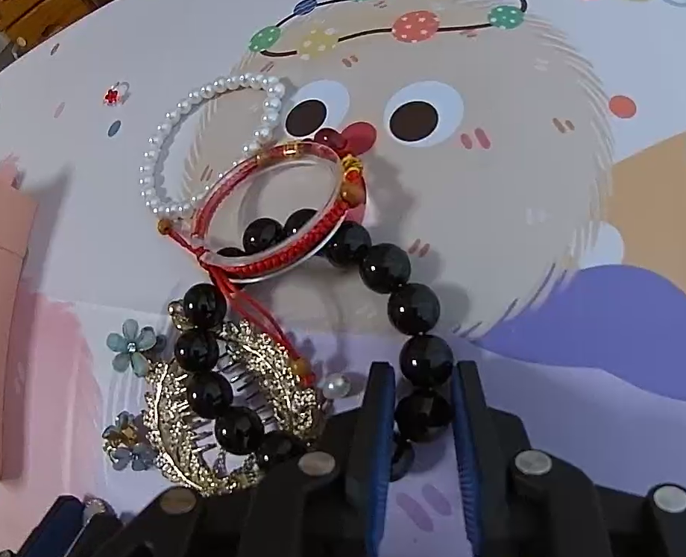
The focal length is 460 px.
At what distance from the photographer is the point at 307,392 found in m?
0.138

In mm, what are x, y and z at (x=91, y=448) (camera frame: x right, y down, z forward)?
(-116, 76, 174)

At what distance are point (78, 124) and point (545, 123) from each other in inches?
10.52

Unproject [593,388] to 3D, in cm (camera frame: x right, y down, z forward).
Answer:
(7.0, 3.3, 11.4)

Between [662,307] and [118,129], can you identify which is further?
[118,129]

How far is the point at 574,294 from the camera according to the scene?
123 millimetres

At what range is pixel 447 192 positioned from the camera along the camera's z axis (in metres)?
0.146

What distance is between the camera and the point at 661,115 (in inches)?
4.89

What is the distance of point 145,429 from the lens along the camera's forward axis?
0.536 feet

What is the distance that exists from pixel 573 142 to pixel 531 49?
46 mm

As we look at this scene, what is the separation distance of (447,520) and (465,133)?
0.127 metres

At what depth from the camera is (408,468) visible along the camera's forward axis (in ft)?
0.406

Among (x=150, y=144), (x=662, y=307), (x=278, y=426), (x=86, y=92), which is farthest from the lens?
(x=86, y=92)

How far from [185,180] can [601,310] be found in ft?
0.561

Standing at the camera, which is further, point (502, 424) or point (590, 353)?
point (590, 353)

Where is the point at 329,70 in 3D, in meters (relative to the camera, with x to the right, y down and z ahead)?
(-0.008, -0.087, 0.179)

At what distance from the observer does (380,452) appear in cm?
8.6

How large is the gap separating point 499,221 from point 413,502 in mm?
91

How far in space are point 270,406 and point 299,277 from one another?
44 millimetres

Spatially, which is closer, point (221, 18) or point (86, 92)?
point (221, 18)

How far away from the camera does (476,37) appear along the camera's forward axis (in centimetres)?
15.9

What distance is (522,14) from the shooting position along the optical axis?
0.155 m

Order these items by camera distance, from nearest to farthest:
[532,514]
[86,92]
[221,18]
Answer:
[532,514]
[221,18]
[86,92]
